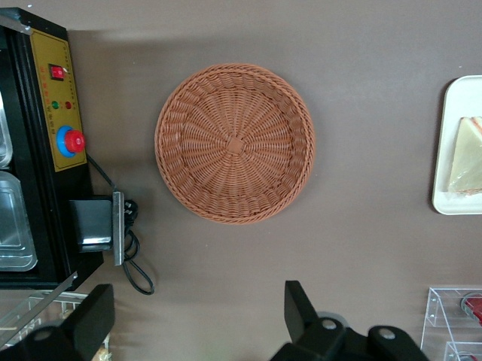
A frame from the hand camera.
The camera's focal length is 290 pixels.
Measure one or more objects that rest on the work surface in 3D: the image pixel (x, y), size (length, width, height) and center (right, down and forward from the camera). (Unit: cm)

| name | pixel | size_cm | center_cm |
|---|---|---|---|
| round wicker basket | [235, 143] | [28.5, 28.5, 5.8] | [-1.2, -6.5, 56.3] |

